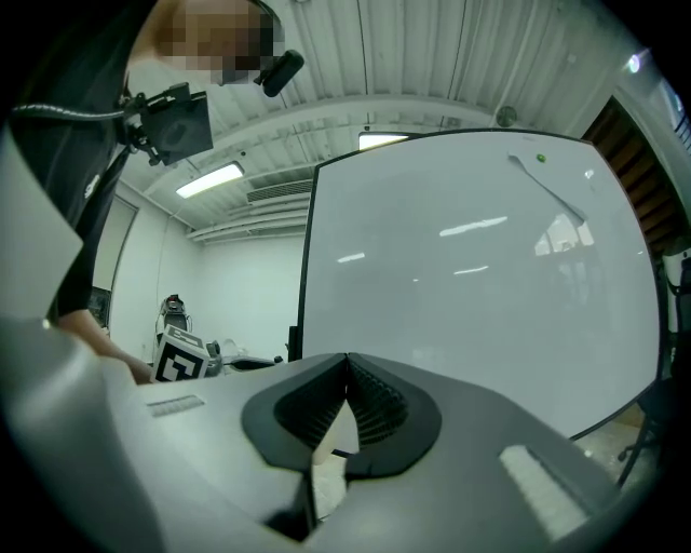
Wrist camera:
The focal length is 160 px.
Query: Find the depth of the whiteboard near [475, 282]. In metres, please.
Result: approx. 0.267 m
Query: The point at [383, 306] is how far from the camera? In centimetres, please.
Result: approx. 33.2 cm
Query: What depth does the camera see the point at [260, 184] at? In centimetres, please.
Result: approx. 190.0 cm
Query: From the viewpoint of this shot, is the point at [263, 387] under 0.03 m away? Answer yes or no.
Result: no
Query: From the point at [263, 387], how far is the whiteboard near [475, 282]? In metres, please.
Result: approx. 0.353 m
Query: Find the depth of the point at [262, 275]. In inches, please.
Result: approx. 102.3 in
